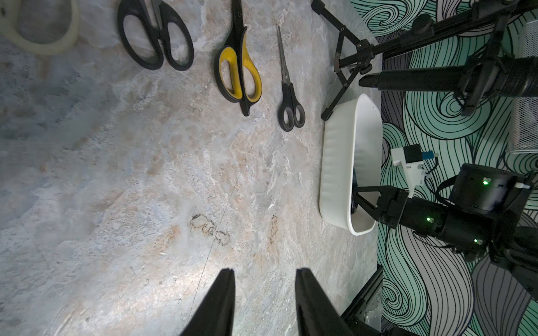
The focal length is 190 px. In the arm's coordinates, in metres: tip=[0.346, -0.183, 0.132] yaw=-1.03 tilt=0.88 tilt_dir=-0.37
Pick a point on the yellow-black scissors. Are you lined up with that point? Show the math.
Yellow-black scissors: pixel (234, 53)
Spot straight below the gripper: (177, 228)
Offset right in the image ≈ 0.053 m
Offset up in the image ≈ 0.178 m
Image right, in the arm's axes = (cos(yaw), sin(yaw)) = (cos(-1.03), sin(-1.03)) = (0.515, -0.857)
Image up, in the arm's axes = (-sin(yaw), cos(yaw)) = (0.857, 0.515)
Move = offset right × image right + offset up × image up = 0.053 × (0.515, -0.857) + 0.178 × (0.857, 0.515) = (0.180, 0.046) m
Target = tip + move = (0.346, -0.183) + (0.180, 0.046) = (0.526, -0.137) m
Distance to move = √(0.180² + 0.046²) = 0.186 m
Lined up (within 0.02 m)? 0.186 ≥ 0.02, so no
